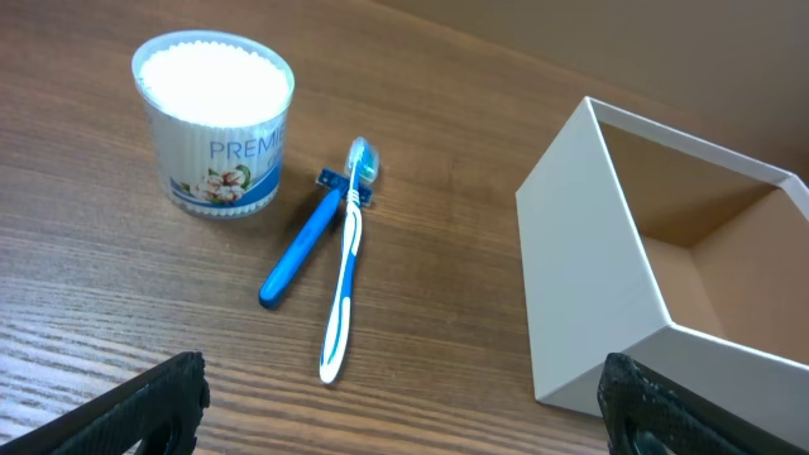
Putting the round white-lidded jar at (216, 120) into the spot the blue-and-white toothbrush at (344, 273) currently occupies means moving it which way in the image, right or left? Right
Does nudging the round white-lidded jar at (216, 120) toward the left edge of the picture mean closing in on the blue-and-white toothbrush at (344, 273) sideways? No
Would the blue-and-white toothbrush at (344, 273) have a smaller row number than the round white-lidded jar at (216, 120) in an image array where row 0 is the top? No
